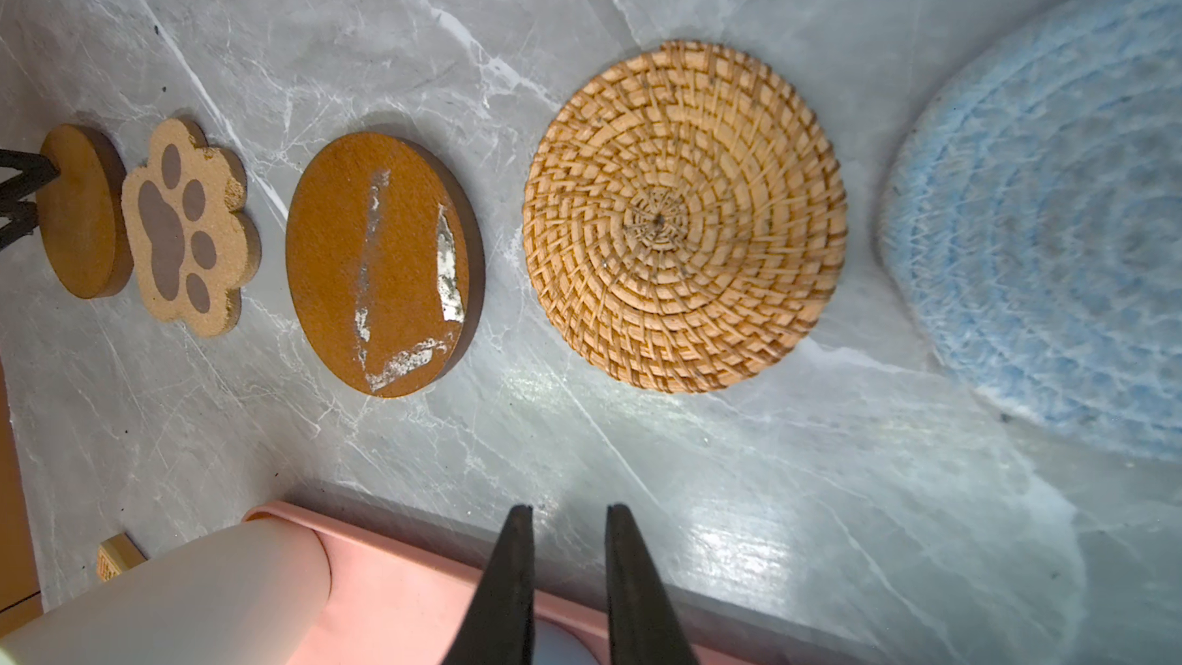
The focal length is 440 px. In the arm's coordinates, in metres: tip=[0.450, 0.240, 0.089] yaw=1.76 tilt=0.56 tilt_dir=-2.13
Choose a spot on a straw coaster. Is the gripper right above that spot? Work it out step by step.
Straw coaster: pixel (683, 216)
Spot straight below the gripper: (654, 405)
Gap right in the image ~ 0.010 m
Gap up in the image ~ 0.064 m
Image right, in the arm's axes = (cos(yaw), sin(yaw)) = (cos(1.76), sin(1.76)) = (-0.188, 0.982)
Image up, in the arm's axes = (-sin(yaw), cos(yaw)) = (-0.982, -0.188)
Move = gap right * image right + gap up * image up = 0.010 * (-0.188, 0.982) + 0.064 * (-0.982, -0.188) = (-0.065, -0.002) m
Target = tip + move = (0.450, 0.240) + (-0.065, -0.002) = (0.385, 0.238) m
Length of the move = sqrt((-0.065)**2 + (-0.002)**2) = 0.065 m
Lined up (within 0.02 m)? 0.065 >= 0.02, so no
